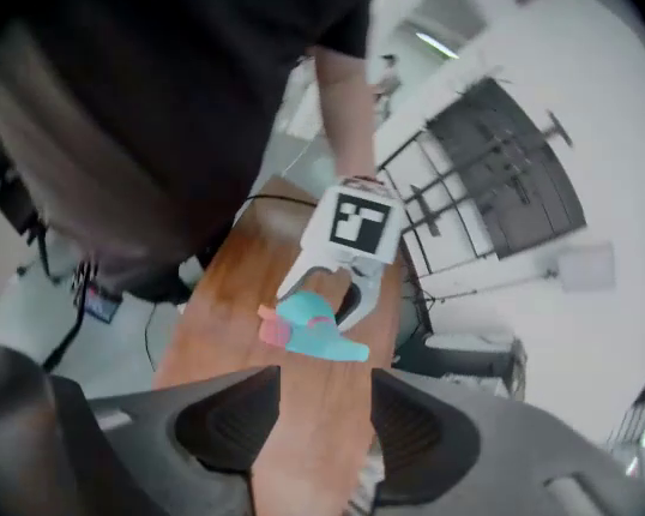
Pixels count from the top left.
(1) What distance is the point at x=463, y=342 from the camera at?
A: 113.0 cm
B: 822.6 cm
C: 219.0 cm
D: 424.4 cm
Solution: A
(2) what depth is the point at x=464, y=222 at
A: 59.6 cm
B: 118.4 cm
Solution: B
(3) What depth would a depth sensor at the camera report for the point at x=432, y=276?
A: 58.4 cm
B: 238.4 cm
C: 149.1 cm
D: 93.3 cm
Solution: C
